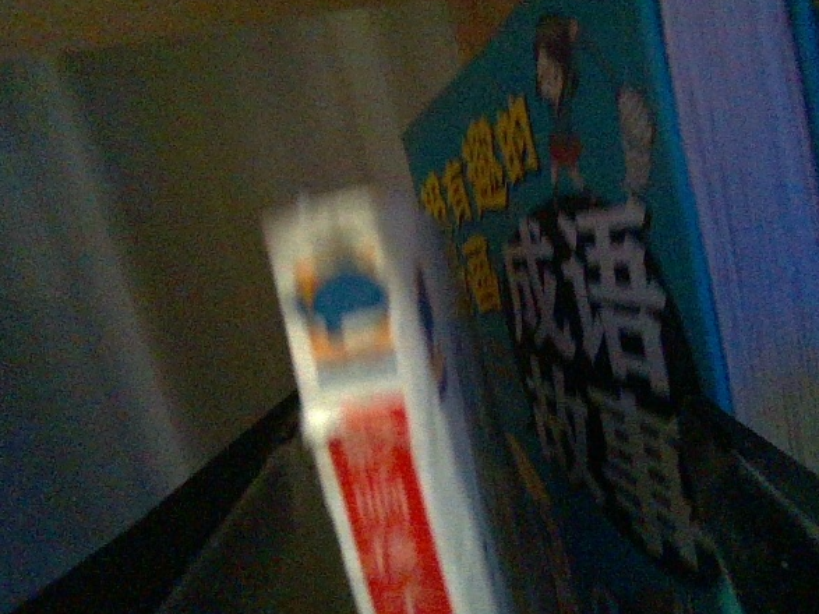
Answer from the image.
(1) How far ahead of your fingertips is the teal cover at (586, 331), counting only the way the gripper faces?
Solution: Approx. 1.5in.
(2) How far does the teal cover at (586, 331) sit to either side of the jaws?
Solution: Around 1.0in right.
